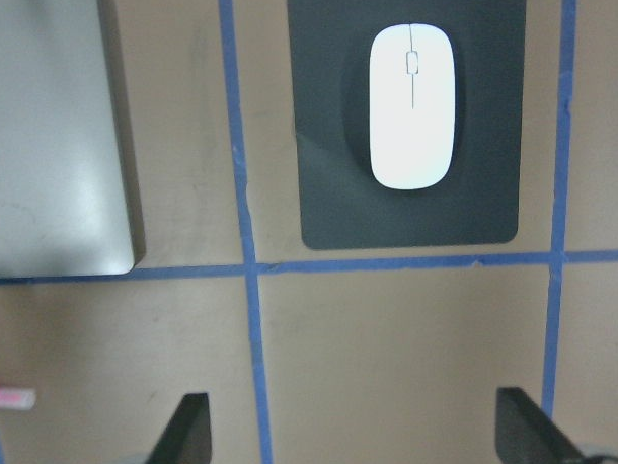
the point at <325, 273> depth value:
371 millimeters
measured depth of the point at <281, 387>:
396 millimeters
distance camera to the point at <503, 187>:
347 millimeters
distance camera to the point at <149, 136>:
354 millimeters
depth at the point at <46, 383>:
410 millimeters
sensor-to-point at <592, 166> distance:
339 millimeters
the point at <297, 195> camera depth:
358 millimeters
